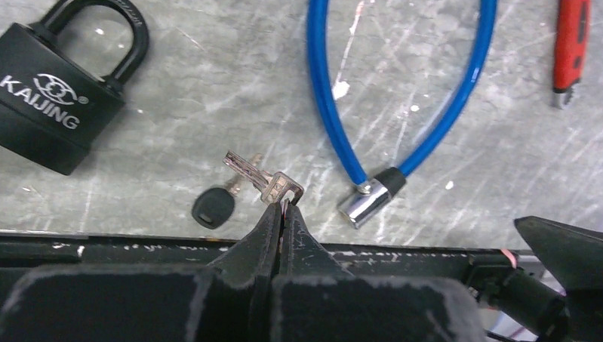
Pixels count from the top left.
closer to camera: the spot at pixel (x=489, y=258) or the spot at pixel (x=538, y=69)?
=> the spot at pixel (x=538, y=69)
Hey, which is nearer the camera, the spot at pixel (x=452, y=66) or the spot at pixel (x=506, y=160)?
=> the spot at pixel (x=452, y=66)
The spot at pixel (x=386, y=223) is how far from the spot at pixel (x=487, y=118)? Roughly is fine.
=> 151 mm
